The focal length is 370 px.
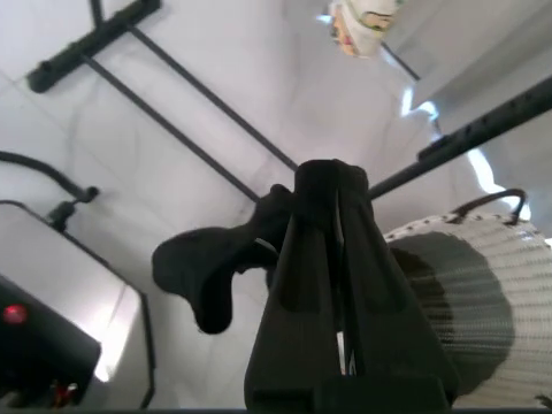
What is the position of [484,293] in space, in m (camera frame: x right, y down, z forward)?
(0.477, 0.198, 0.821)

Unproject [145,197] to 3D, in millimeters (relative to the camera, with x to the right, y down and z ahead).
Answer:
(-302, -23, 880)

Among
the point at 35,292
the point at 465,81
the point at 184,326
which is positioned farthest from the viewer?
the point at 465,81

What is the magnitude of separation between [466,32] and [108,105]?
38.70 inches

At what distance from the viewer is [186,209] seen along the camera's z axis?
35.62 inches

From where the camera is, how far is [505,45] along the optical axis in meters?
0.95

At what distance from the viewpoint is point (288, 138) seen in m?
1.03

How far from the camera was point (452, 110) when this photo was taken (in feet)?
3.79

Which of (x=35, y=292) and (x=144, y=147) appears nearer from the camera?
(x=35, y=292)

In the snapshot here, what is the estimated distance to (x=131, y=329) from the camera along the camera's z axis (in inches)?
22.99

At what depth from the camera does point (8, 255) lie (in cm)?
55.6

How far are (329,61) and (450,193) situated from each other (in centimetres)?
57.1

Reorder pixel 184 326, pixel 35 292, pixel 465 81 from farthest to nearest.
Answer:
pixel 465 81 > pixel 184 326 > pixel 35 292

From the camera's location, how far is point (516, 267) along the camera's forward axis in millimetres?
735

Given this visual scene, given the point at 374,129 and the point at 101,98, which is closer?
the point at 101,98

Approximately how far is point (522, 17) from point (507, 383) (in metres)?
0.86

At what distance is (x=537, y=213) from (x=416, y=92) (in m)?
0.61

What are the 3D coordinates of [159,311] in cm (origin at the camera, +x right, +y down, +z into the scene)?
(-25.9, 23.1, 84.1)

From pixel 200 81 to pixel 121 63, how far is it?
0.19m

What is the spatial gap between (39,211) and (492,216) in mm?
892

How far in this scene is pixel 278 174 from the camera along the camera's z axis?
1.00 metres

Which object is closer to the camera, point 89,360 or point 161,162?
point 89,360

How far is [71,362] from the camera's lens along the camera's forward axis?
21.59 inches
